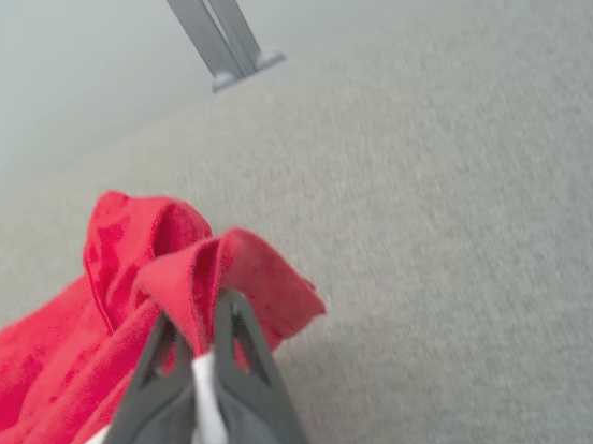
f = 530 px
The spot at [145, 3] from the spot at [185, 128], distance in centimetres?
about 34.4 cm
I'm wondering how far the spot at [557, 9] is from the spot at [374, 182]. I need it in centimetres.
about 14.5 cm
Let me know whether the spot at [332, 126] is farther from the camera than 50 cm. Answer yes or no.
no
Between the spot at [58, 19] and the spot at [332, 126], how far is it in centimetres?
about 51.3 cm
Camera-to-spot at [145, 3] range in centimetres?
about 67.2 cm
